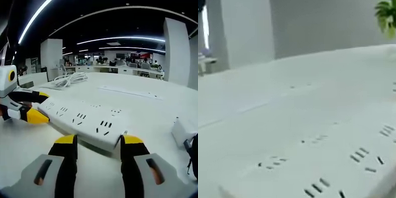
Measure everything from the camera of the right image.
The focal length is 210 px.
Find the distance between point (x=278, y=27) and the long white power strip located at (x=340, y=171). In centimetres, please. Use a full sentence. Measured in 3D, the distance from point (x=278, y=27) to the long white power strip located at (x=340, y=171) is 377.1 cm.
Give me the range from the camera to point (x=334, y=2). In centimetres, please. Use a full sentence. In this image, the depth of point (x=334, y=2) is roughly 262.8 cm.
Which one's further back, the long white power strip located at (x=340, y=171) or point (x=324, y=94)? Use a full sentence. In this photo, of the long white power strip located at (x=340, y=171) and point (x=324, y=94), the more distant one is point (x=324, y=94).
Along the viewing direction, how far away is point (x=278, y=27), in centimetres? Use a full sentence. Looking through the camera, point (x=278, y=27) is about 363.7 cm away.
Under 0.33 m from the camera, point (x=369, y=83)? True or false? False.
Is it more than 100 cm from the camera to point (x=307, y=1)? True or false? True.
